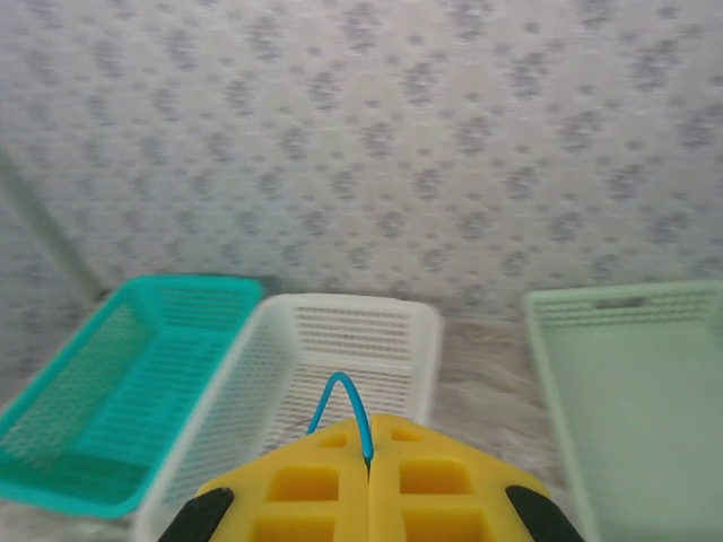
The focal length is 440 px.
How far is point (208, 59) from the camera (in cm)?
54.0
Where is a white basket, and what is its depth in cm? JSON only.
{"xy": [257, 405], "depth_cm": 59.1}
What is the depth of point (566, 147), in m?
0.501
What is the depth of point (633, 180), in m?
0.506
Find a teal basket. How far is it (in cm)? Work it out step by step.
Pixel: (88, 434)
Edge pixels: (42, 507), (180, 276)
Apparent size = √((180 - 42)² + (507 - 276)²) = 269 px
Real size ≈ 35.0 cm
Depth = focal length · real size / apparent size = 440 · 35.0 / 269 = 57.2 cm
